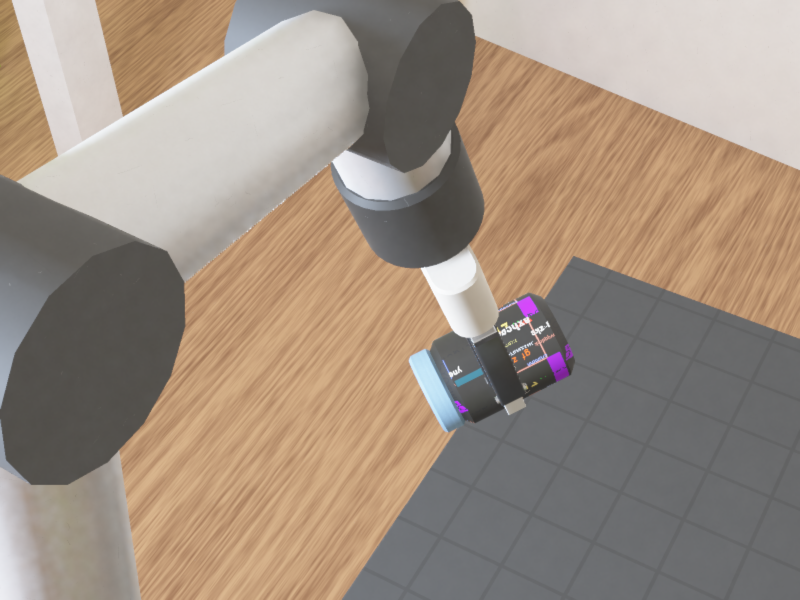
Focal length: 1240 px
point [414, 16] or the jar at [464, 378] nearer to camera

point [414, 16]

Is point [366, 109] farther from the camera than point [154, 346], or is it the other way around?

point [366, 109]

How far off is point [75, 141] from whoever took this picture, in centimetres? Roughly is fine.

269cm

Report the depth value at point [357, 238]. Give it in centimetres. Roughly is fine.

266cm

